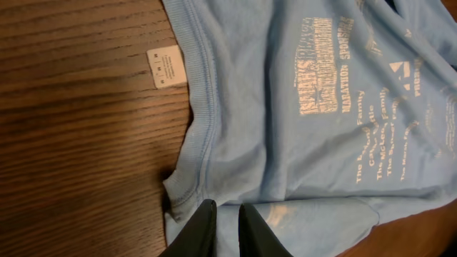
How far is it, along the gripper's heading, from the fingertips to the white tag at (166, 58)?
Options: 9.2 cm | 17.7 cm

9.2 cm

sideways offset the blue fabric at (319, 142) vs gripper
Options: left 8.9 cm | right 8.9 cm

right 8.9 cm

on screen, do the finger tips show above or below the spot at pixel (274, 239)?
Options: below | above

above

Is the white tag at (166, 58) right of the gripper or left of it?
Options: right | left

left

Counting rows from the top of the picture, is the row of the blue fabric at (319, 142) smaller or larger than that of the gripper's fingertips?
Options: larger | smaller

smaller

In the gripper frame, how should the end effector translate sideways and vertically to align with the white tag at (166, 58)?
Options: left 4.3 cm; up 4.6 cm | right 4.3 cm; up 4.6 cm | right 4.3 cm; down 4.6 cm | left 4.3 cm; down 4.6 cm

left 4.3 cm; up 4.6 cm

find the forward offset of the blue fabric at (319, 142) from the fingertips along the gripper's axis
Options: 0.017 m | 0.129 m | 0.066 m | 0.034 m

0.129 m

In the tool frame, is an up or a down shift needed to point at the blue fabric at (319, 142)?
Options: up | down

down

